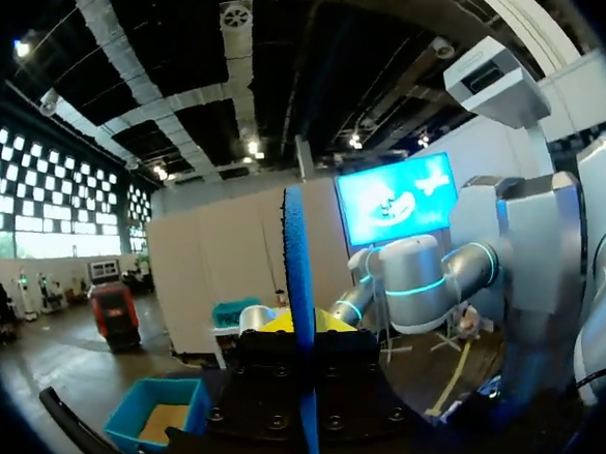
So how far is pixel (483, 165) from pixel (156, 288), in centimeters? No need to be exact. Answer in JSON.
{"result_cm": 422}

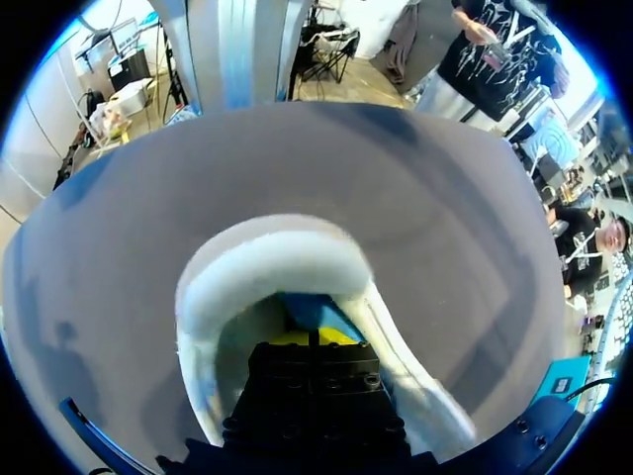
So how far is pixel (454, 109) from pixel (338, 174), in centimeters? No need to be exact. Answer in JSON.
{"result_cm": 81}

